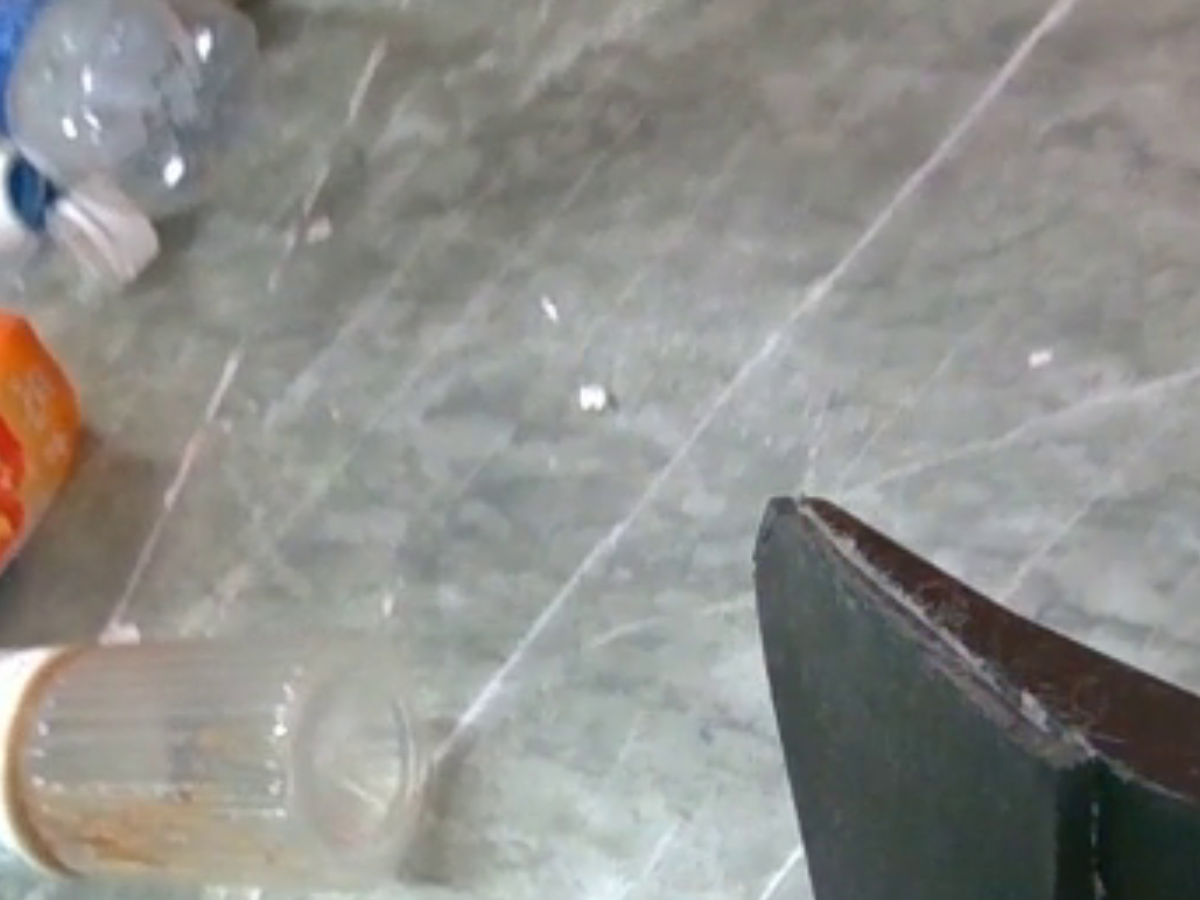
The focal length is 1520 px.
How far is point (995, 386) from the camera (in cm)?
30.0
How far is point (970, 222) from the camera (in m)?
0.319
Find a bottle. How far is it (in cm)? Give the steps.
Pixel: (166, 761)
Edge pixels: (164, 646), (164, 877)
Span in the image = 877 - 646 = 231 px
Actual span ≈ 4.7 cm
Depth = focal length · actual span / span in the image = 1520 · 4.7 / 231 = 30.9 cm
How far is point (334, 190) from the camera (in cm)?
43.3
